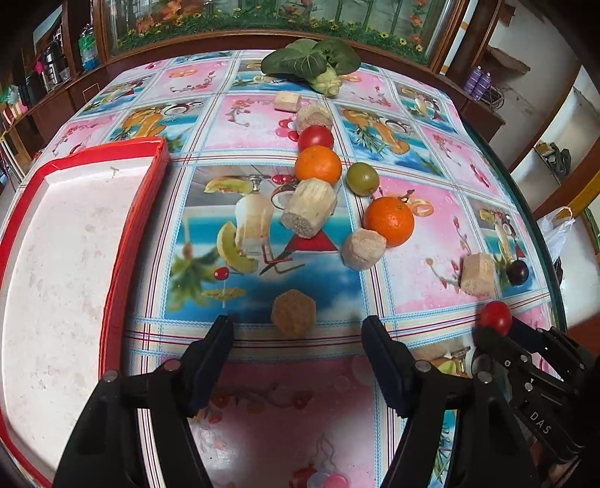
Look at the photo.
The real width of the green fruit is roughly 0.03 metres.
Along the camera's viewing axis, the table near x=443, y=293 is 0.15 metres out.
